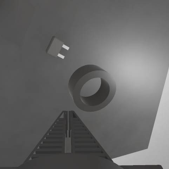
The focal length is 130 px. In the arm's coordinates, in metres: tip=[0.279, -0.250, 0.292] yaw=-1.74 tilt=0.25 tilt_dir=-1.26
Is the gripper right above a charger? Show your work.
Charger: pixel (55, 47)
Spot straight below the gripper: (48, 60)
Offset right in the image ≈ 0.016 m
Offset up in the image ≈ 0.031 m
Image right, in the arm's axes = (cos(yaw), sin(yaw)) = (cos(-1.74), sin(-1.74)) = (-0.168, -0.986)
Image up, in the arm's axes = (-sin(yaw), cos(yaw)) = (0.986, -0.168)
Move = offset right · image right + offset up · image up = 0.016 · (-0.168, -0.986) + 0.031 · (0.986, -0.168) = (0.028, -0.021) m
Goal = tip + move = (0.279, -0.250) + (0.028, -0.021) = (0.307, -0.271) m
Distance to move = √(0.028² + (-0.021)²) = 0.035 m
Lined up (within 0.02 m)? 0.035 ≥ 0.02, so no
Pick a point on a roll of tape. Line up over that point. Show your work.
Roll of tape: pixel (99, 96)
Spot straight below the gripper: (48, 60)
Offset right in the image ≈ 0.129 m
Offset up in the image ≈ -0.101 m
Image right, in the arm's axes = (cos(yaw), sin(yaw)) = (cos(-1.74), sin(-1.74)) = (-0.168, -0.986)
Image up, in the arm's axes = (-sin(yaw), cos(yaw)) = (0.986, -0.168)
Move = offset right · image right + offset up · image up = 0.129 · (-0.168, -0.986) + (-0.101) · (0.986, -0.168) = (-0.121, -0.110) m
Goal = tip + move = (0.279, -0.250) + (-0.121, -0.110) = (0.158, -0.360) m
Distance to move = √((-0.121)² + (-0.110)²) = 0.164 m
Already lined up (within 0.02 m)? 0.164 ≥ 0.02, so no
